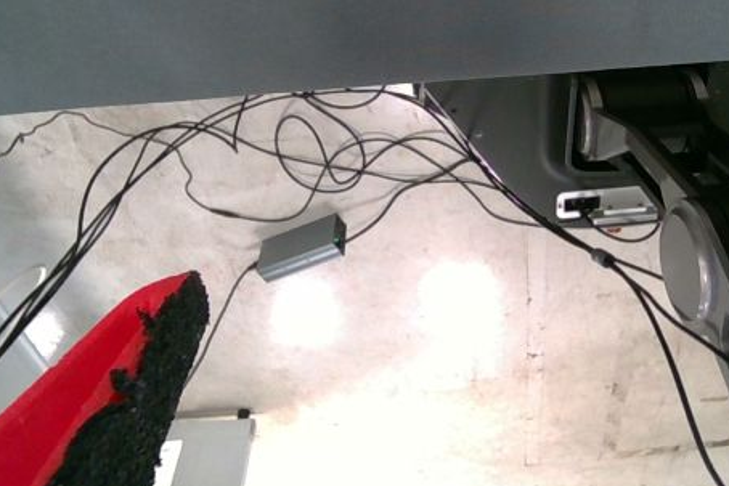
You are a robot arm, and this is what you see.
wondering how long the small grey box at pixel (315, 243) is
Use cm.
22.0 cm.

